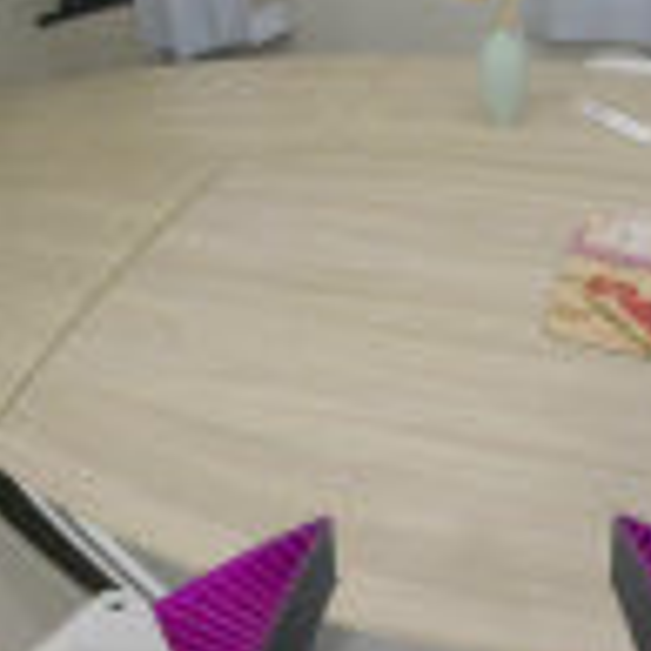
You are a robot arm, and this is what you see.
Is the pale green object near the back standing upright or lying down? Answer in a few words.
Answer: Standing upright
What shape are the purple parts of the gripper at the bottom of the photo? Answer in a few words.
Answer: Roughly triangular
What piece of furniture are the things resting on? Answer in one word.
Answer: Table
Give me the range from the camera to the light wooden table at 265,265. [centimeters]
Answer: ~59.9 cm.
